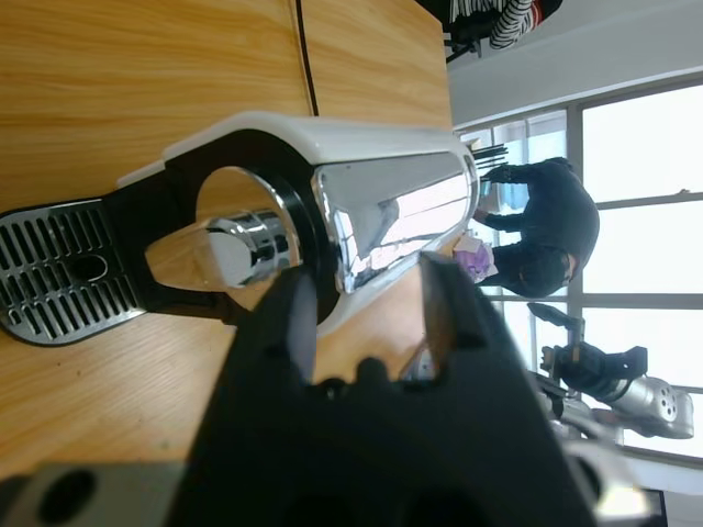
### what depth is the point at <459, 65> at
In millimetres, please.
1553 mm

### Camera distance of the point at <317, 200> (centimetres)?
12 cm

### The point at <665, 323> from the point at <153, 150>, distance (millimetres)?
2231 mm

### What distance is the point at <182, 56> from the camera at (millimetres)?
283 mm

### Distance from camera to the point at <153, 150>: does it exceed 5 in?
yes

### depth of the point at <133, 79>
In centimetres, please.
25 cm

